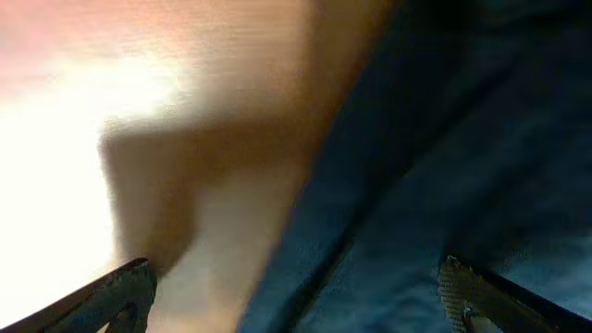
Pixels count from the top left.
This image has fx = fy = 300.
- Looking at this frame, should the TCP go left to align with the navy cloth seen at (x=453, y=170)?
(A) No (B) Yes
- (A)
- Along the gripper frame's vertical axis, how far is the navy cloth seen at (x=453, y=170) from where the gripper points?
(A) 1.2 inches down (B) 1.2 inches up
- (B)
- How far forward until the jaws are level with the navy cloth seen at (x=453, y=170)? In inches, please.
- 0.5 inches
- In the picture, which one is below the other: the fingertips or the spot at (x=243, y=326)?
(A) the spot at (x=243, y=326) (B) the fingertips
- (A)
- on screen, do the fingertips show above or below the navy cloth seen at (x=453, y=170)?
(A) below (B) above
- (A)
